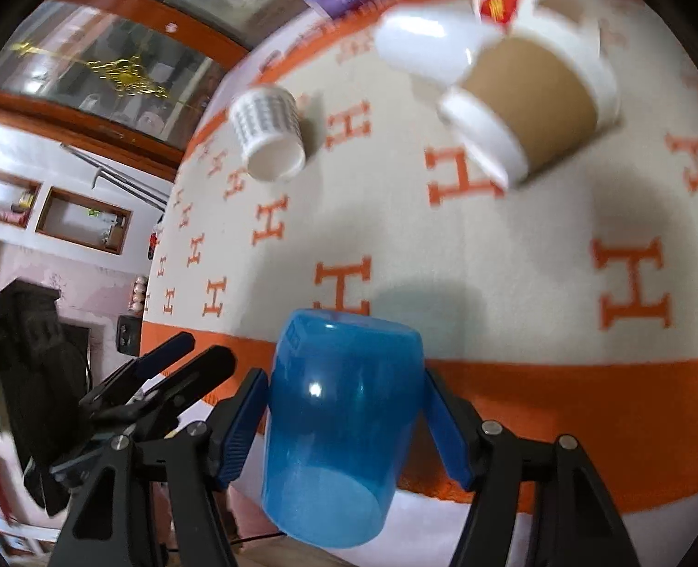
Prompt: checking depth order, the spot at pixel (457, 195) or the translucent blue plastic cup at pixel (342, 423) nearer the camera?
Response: The translucent blue plastic cup at pixel (342, 423).

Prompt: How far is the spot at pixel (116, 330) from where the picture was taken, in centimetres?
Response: 121.4 centimetres.

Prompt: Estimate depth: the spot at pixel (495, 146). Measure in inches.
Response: 3.7 inches.

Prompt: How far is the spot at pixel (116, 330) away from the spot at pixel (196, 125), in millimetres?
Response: 1259 millimetres.

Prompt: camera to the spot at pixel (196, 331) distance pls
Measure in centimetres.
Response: 29.5 centimetres.

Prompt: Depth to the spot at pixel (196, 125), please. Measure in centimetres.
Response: 122.7 centimetres.

